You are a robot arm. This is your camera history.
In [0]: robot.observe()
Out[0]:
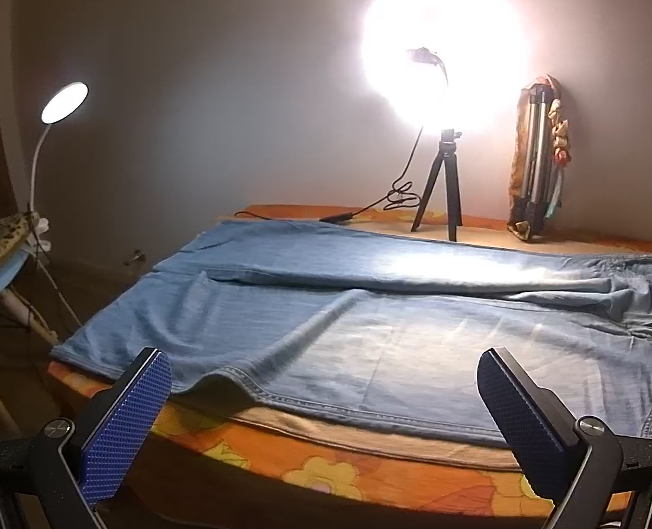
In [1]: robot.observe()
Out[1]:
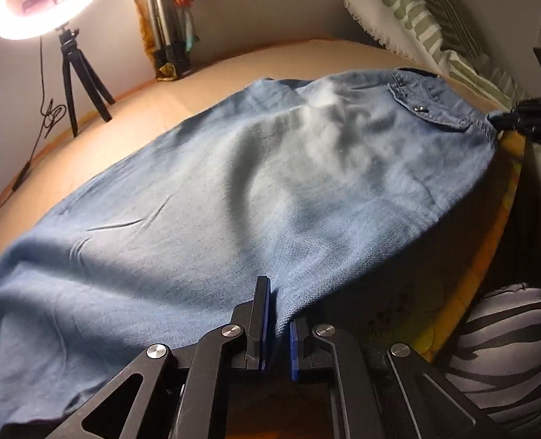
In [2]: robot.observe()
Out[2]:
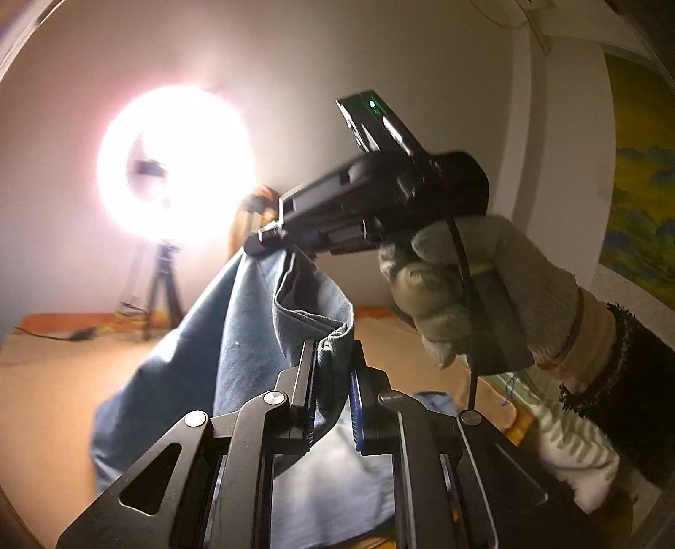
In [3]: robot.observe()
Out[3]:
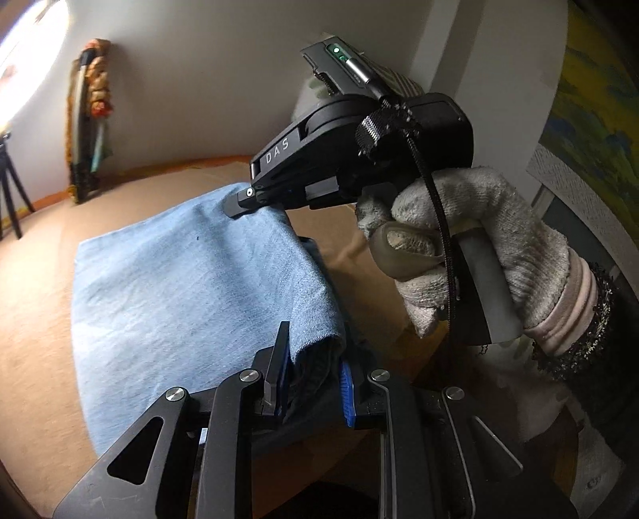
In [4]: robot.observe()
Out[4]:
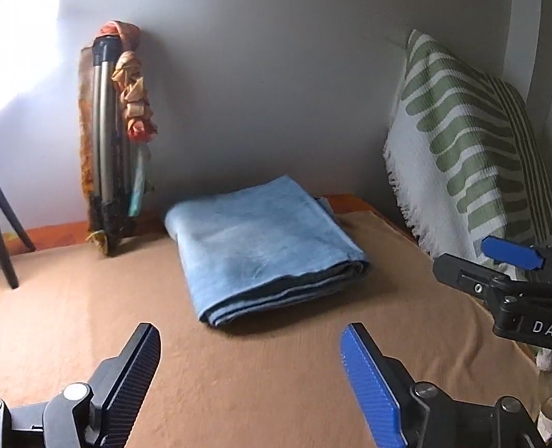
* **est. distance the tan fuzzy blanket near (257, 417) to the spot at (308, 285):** 0.16 m
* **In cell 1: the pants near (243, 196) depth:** 0.16 m
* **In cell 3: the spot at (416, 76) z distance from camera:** 0.70 m
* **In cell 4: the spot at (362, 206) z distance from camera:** 0.65 m
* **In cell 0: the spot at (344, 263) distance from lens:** 0.57 m
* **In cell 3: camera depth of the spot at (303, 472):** 0.14 m
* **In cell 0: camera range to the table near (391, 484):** 0.25 m
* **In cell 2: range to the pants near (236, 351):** 0.13 m
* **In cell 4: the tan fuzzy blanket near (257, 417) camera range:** 0.24 m
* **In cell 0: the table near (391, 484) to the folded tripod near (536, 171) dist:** 0.59 m
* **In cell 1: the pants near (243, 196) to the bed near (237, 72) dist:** 0.30 m
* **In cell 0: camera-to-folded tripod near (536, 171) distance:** 0.58 m
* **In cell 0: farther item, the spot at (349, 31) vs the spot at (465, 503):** The spot at (349, 31)
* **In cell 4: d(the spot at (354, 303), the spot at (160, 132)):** 0.37 m
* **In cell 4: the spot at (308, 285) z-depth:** 0.35 m
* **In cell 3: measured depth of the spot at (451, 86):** 0.78 m
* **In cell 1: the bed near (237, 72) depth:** 0.35 m
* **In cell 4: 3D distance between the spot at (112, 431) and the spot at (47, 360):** 0.28 m
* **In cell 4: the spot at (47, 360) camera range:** 0.24 m
